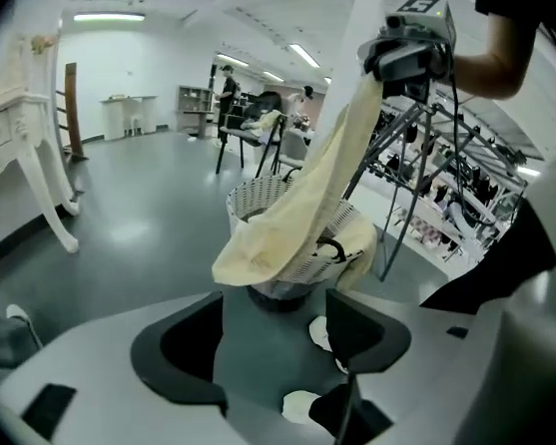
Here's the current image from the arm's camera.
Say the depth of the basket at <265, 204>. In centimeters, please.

Estimated at 62 cm.

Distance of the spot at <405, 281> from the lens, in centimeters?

87 cm, roughly.

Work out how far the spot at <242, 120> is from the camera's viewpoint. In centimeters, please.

Close to 100 cm.

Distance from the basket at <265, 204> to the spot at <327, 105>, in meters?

Approximately 1.14 m.

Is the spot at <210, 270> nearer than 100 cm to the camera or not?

yes

